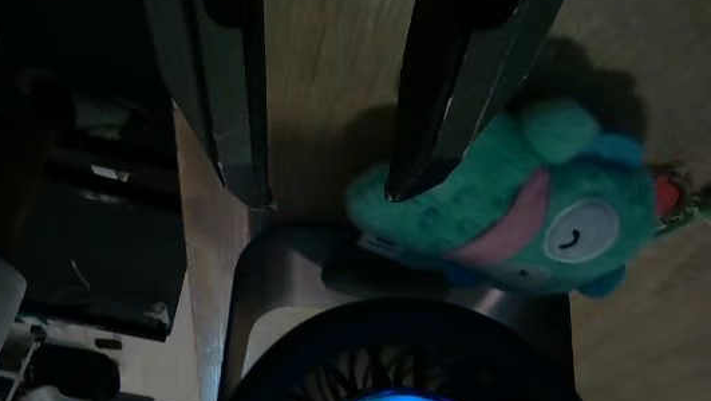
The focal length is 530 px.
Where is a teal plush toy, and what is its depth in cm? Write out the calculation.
Position in the image: (545, 205)
Edge pixels: (350, 187), (654, 201)
Apparent span = sqrt((654 - 350)**2 + (201 - 187)**2) = 304 px
True span ~ 10.2 cm
Depth = focal length * true span / apparent span = 530 * 10.2 / 304 = 17.8 cm
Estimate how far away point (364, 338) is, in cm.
17.5
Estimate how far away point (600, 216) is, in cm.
17.8
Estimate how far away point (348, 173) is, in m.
0.226
